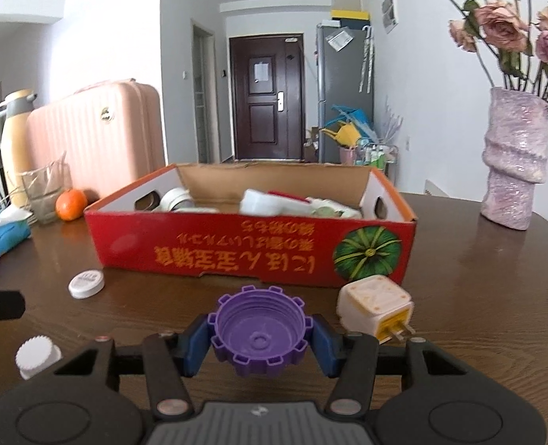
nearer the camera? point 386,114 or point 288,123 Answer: Between point 288,123 and point 386,114, the nearer to the camera turns out to be point 386,114.
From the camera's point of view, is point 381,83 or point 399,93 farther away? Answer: From the camera's viewpoint, the farther of point 399,93 and point 381,83 is point 381,83.
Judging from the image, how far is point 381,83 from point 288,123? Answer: The straight-line distance between point 381,83 and point 288,123 is 2.38 meters.
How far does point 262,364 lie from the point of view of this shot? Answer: Along the camera's viewing axis, point 262,364 is 0.11 meters out.
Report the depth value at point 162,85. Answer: Point 162,85 lies at roughly 2.45 meters from the camera.
